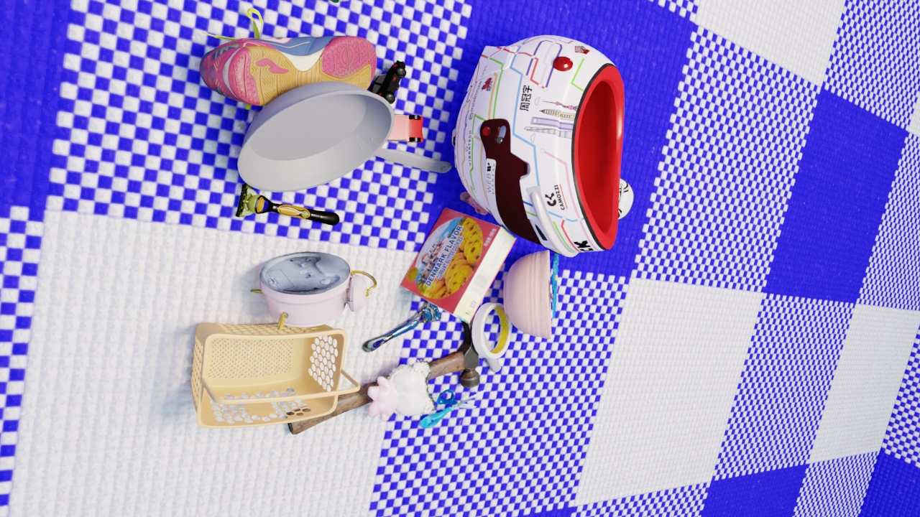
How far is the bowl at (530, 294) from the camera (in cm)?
109.8
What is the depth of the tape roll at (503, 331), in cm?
111.1
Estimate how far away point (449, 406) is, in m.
1.093
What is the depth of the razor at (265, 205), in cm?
88.3
